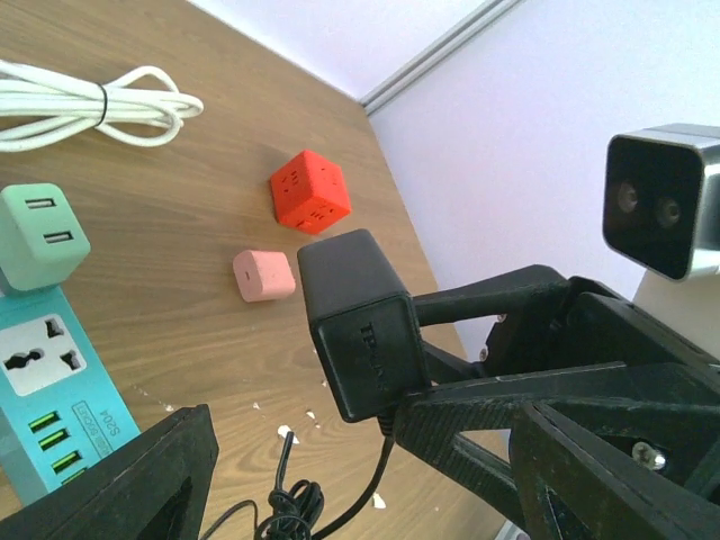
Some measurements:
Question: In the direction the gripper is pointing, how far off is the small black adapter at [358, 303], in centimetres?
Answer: About 2.0 cm

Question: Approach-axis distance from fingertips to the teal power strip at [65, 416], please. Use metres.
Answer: About 0.092 m

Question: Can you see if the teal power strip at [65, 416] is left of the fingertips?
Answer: Yep

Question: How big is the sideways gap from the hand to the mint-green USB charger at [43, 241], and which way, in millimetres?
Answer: Left: 143 mm

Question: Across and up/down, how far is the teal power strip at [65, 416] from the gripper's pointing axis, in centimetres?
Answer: Left: 14.4 cm, down: 8.3 cm

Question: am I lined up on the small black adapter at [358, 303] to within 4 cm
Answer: Yep

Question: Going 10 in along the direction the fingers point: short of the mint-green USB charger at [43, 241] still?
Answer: Nope

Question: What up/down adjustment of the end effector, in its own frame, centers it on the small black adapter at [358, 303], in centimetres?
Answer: Up: 2.1 cm

